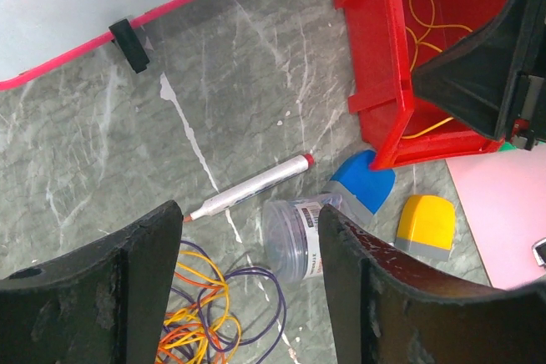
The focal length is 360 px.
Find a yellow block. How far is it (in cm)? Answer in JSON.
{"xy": [427, 219], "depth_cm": 30.2}
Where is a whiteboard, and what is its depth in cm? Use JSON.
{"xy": [2, 15], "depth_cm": 20.0}
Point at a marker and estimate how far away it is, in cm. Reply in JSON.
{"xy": [292, 167], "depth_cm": 28.6}
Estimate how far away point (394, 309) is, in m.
0.064
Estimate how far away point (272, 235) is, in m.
0.263
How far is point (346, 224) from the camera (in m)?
0.112
